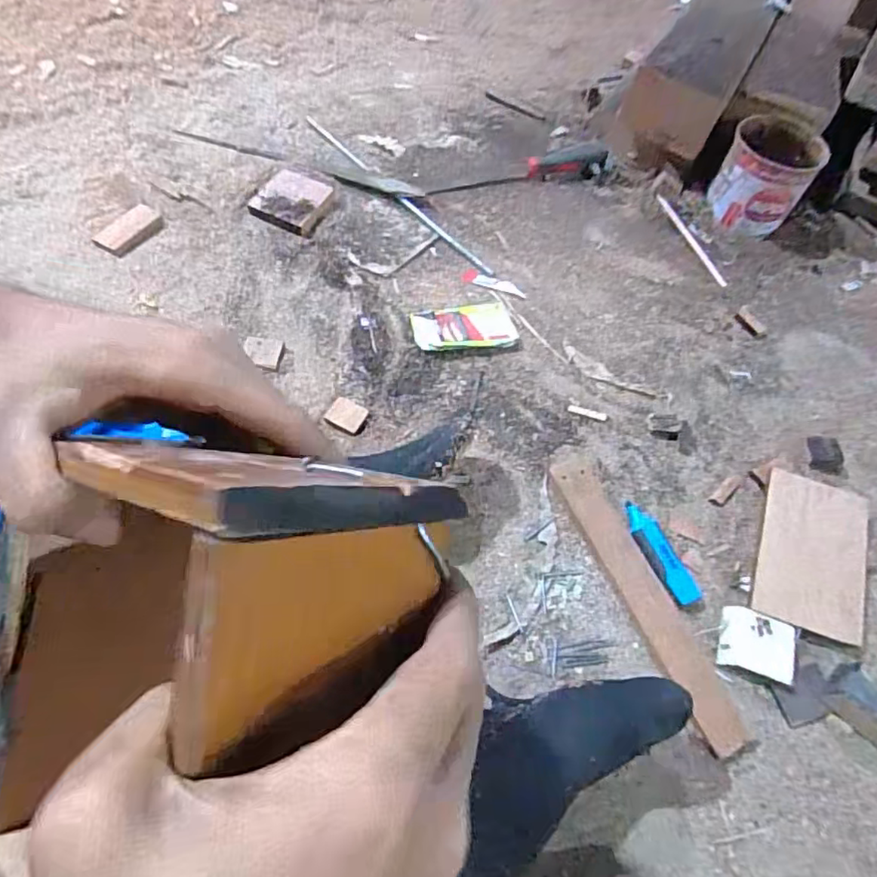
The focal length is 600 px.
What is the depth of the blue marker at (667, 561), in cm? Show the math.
Edges: (626, 502), (695, 606)
Actual span across the view: about 10.9 cm
Span in the image = sqrt((695 - 626)^2 + (606 - 502)^2) = 125 px
Distance from the camera = focal length * actual span / span in the image = 600 * 10.9 / 125 = 52.3 cm
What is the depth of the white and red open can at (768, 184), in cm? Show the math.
Edges: (791, 120), (738, 236)
Actual span across the view: about 16.7 cm
Span in the image = sqrt((791 - 738)^2 + (236 - 120)^2) = 128 px
Distance from the camera = focal length * actual span / span in the image = 600 * 16.7 / 128 = 78.3 cm
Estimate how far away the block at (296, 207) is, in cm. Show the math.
Edges: (258, 188), (324, 217)
Actual span across the view: about 8.9 cm
Span in the image = sqrt((324 - 258)^2 + (217 - 188)^2) = 72 px
Distance from the camera = focal length * actual span / span in the image = 600 * 8.9 / 72 = 74.2 cm
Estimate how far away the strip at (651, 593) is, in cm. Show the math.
Edges: (560, 457), (738, 754)
Actual span across the view: about 29.9 cm
Span in the image = sqrt((738 - 560)^2 + (754 - 457)^2) = 346 px
Distance from the camera = focal length * actual span / span in the image = 600 * 29.9 / 346 = 51.8 cm
